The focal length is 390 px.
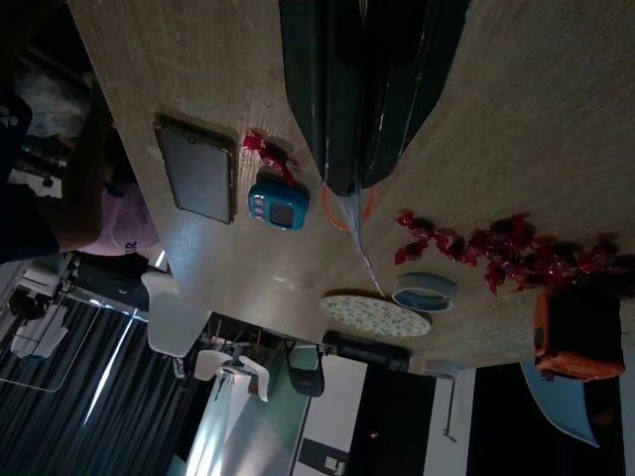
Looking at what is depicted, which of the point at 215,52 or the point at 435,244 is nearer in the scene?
the point at 215,52

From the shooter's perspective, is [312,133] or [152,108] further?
[152,108]

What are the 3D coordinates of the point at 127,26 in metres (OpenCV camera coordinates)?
(-0.124, -0.146, 0.256)

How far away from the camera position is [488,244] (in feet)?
1.217

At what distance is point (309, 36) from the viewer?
2.46 inches

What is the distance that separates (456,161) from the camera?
0.970 ft

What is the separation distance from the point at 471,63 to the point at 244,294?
2.170ft

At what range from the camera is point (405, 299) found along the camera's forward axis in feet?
1.850

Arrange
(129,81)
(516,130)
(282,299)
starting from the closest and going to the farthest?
(516,130)
(129,81)
(282,299)

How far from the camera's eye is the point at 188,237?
59.0cm

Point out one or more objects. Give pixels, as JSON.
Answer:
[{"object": "orange ring", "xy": [367, 208]}, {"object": "key blade", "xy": [359, 249]}]

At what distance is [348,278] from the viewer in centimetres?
57.9

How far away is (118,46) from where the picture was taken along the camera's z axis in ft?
0.898

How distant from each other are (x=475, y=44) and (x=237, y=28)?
136 mm

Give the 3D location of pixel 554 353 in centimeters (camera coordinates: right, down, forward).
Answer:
(23.6, 10.3, 40.0)

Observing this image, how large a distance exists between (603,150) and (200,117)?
290mm

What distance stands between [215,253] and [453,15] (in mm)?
597

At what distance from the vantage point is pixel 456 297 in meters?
0.541
